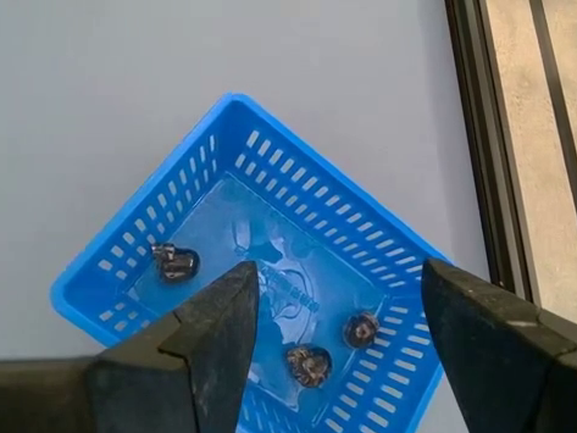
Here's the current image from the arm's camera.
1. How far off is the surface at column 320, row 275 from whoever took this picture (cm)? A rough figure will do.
23 cm or so.
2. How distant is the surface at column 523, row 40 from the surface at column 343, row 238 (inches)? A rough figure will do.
Close to 63 in.
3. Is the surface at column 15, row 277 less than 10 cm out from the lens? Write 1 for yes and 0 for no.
0
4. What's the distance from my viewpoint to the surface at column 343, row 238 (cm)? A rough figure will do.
It's about 22 cm away.
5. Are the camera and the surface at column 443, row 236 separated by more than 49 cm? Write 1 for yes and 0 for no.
0
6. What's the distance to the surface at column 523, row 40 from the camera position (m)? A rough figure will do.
I'd say 1.41 m.
